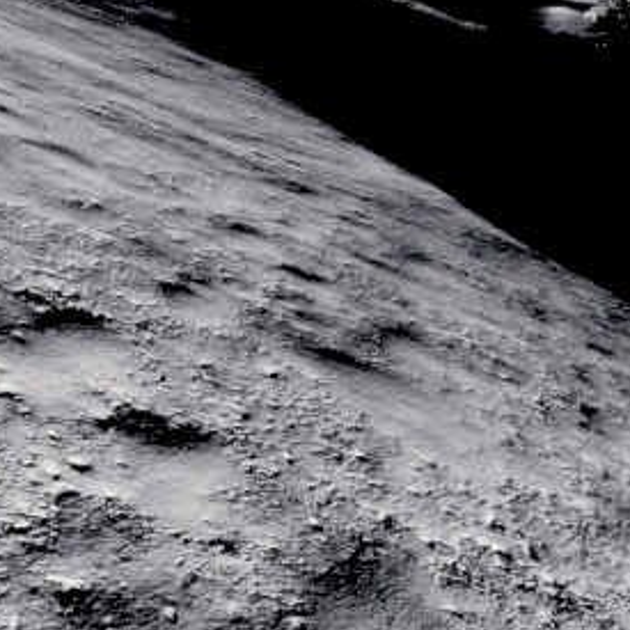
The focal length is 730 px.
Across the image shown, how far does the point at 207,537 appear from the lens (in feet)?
10.6

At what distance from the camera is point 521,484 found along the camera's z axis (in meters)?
5.55

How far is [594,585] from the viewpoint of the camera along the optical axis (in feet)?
15.5

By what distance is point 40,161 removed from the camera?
22.4 ft

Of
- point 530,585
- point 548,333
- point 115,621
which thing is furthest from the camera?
point 548,333

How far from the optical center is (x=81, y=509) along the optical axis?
2974 mm

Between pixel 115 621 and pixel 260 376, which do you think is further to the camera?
pixel 260 376

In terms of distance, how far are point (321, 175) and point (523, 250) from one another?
4898 millimetres

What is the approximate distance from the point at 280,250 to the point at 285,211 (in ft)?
7.07

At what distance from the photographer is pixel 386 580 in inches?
144

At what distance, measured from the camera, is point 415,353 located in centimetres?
714

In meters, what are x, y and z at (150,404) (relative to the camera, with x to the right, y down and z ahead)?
(-0.90, 0.46, 3.96)

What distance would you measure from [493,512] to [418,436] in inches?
28.2

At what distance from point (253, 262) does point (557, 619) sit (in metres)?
4.14

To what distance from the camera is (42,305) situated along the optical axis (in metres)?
4.31

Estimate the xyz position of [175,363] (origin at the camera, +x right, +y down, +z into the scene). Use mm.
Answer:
(-881, 275, 4545)

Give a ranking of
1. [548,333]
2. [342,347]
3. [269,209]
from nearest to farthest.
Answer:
1. [342,347]
2. [269,209]
3. [548,333]

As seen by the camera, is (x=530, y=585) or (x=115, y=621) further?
(x=530, y=585)

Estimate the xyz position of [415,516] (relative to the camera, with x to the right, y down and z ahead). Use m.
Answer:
(0.52, 1.07, 4.36)

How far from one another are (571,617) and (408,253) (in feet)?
25.5

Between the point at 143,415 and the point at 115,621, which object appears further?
the point at 143,415

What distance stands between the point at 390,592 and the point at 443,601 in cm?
31

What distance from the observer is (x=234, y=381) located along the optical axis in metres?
4.73
